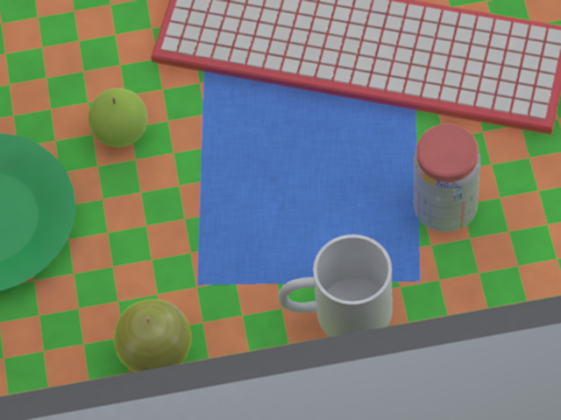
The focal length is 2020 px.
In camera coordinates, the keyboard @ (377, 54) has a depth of 2.15 m.
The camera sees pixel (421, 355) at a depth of 1.34 m.
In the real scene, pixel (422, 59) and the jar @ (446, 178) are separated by 0.22 m, point to point.
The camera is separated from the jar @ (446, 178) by 1.96 m.
